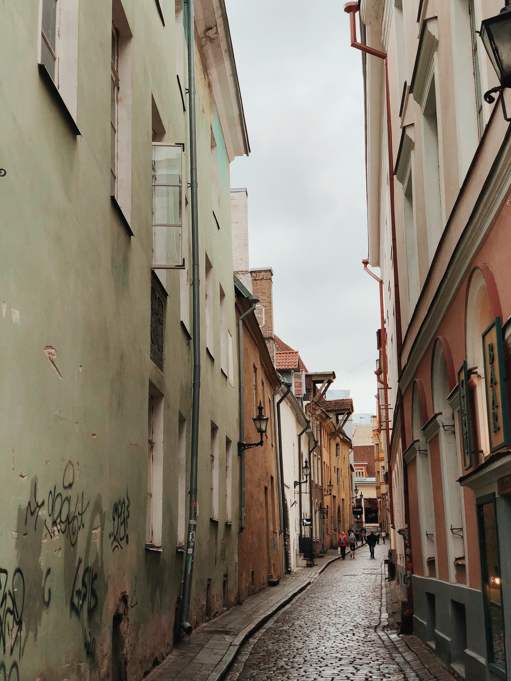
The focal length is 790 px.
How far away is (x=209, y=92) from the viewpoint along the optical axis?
1714cm

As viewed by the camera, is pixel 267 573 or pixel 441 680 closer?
pixel 441 680

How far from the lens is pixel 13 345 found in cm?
485

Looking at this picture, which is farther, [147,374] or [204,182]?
[204,182]

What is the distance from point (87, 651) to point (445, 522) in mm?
5195

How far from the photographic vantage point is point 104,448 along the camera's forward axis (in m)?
7.21

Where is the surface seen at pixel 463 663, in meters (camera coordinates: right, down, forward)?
(2.29, 3.56, 8.73)

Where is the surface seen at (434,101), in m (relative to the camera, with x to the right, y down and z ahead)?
(2.37, -3.17, 10.49)

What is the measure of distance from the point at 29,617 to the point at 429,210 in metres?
7.63

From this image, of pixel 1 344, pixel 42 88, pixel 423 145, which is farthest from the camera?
pixel 423 145

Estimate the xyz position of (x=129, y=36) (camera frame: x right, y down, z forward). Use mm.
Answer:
(-1431, -3462, 9023)

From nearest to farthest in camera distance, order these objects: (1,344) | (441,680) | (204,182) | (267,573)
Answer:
(1,344) → (441,680) → (204,182) → (267,573)

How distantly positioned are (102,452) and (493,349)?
3.50 meters

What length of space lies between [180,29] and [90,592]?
9.85 metres

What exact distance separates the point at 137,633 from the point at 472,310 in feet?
16.0

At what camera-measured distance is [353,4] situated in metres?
16.5

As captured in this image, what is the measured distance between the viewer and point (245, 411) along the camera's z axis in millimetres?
20203

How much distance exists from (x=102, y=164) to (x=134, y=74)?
7.61ft

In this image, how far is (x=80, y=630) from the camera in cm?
626

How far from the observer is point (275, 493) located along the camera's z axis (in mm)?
27281

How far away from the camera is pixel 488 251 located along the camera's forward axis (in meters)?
6.75

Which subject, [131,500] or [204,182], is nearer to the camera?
[131,500]

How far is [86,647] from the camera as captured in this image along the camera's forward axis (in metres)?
6.41
